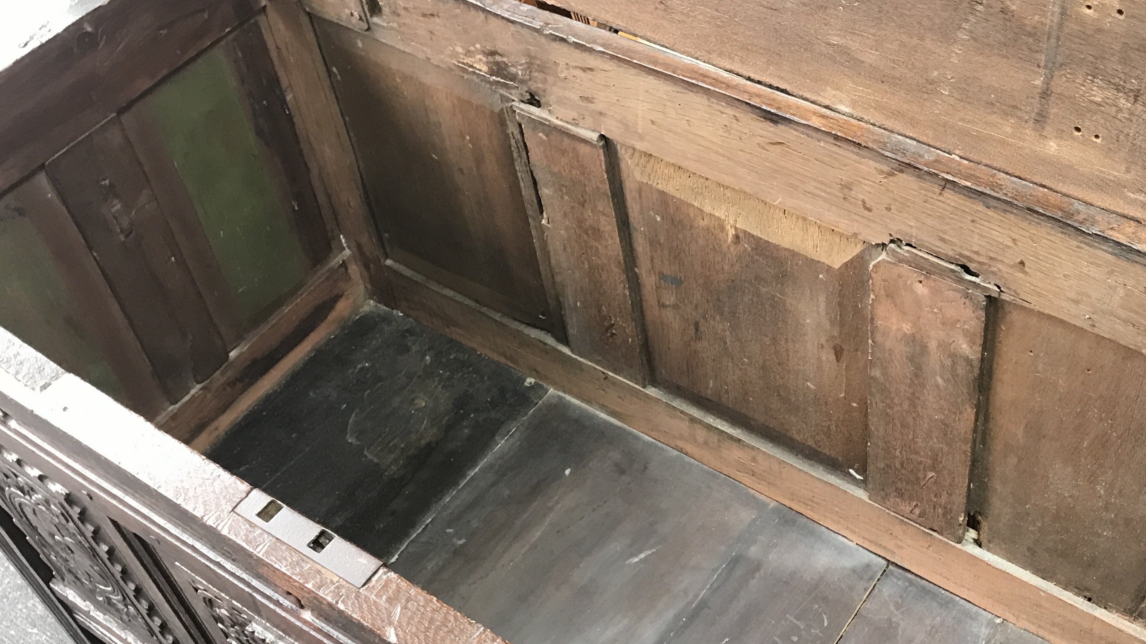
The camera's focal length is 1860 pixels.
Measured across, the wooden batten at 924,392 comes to 0.11 metres.
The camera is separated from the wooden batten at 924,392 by 1.85 metres.
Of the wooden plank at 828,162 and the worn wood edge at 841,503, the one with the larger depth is the worn wood edge.
